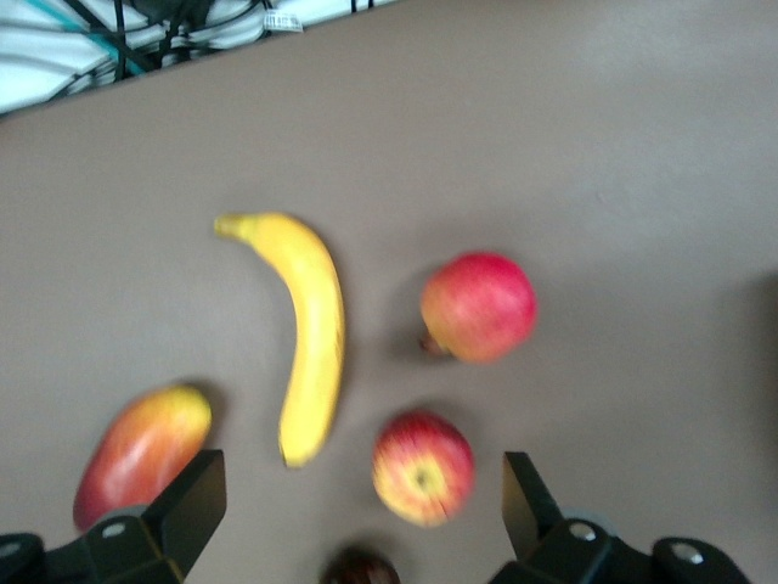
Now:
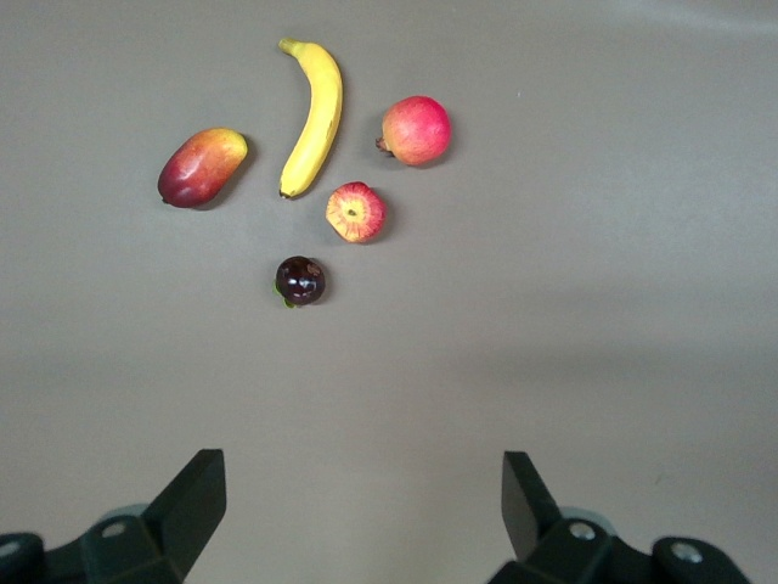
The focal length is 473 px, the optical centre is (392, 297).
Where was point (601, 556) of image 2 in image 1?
on the gripper
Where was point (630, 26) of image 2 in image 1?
[727, 57]
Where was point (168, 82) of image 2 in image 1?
[50, 332]
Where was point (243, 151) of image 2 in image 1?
[205, 418]
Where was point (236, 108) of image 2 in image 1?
[173, 342]
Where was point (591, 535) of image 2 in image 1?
on the gripper
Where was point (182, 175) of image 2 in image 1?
[113, 494]
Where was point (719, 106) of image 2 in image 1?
out of view
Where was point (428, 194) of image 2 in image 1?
[512, 382]
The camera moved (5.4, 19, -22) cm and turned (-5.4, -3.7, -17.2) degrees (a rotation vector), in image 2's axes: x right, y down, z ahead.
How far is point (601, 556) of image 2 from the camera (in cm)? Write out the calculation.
Match in image 1: it moves with the camera, so can't triangulate
Estimated depth ≈ 9.7 cm
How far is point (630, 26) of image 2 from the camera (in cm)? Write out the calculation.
Match in image 1: (727, 57)
Lens distortion: small
With the camera's turn undone = (727, 57) rotated by (5.4, 3.7, 17.2) degrees = (862, 112)
Disparity in x = 862 − 630 = 232 px
Pixels from centre = 862 − 392 = 470 px
Depth = (focal length × move right − pixels from centre × move ahead) ÷ disparity = (473 × 5.4 − 470 × (-22)) ÷ 232 = (2554.2 − (-10340)) ÷ 232 = 12894.2 ÷ 232 = 55.6 cm
